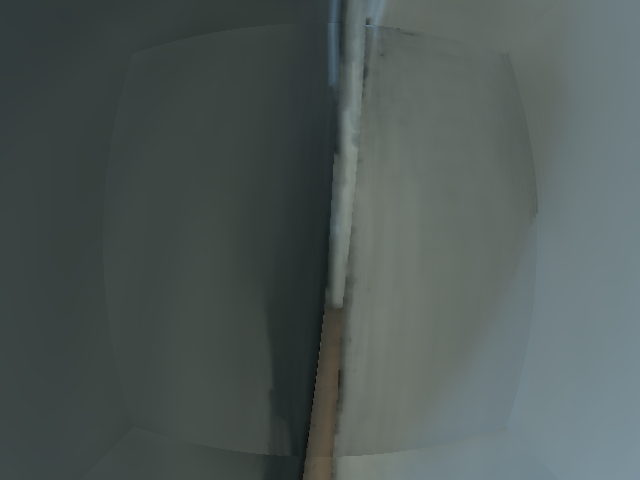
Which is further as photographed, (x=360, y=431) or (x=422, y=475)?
(x=360, y=431)

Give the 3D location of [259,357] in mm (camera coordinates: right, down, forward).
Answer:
(-35, 68, 148)

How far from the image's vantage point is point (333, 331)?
1.388 meters

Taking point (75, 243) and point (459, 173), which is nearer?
point (75, 243)

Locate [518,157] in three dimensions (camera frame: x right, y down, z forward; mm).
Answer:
(68, -28, 75)

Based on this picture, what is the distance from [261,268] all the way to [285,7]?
0.155 meters

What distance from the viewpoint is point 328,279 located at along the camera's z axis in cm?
145.4

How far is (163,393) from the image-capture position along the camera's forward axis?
5.3 centimetres

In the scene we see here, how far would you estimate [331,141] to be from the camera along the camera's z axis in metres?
0.816

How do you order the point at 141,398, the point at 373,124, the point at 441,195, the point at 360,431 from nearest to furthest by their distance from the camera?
the point at 141,398 < the point at 441,195 < the point at 360,431 < the point at 373,124

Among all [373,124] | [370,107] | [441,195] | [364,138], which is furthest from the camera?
[364,138]

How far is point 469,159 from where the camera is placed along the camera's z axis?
11.5cm

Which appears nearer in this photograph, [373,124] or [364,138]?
[373,124]

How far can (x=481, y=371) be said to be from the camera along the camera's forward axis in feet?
0.283

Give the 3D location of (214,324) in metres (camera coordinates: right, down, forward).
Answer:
(-0.036, 0.029, 0.086)

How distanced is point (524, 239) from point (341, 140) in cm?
111.5

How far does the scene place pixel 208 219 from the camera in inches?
3.09

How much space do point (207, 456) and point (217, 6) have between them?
0.148m

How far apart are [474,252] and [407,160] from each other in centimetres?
15.9

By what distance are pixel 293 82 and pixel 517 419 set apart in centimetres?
22.2

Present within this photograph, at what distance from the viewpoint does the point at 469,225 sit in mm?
115

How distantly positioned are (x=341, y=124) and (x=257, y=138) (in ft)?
3.464

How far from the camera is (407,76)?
9.40 inches
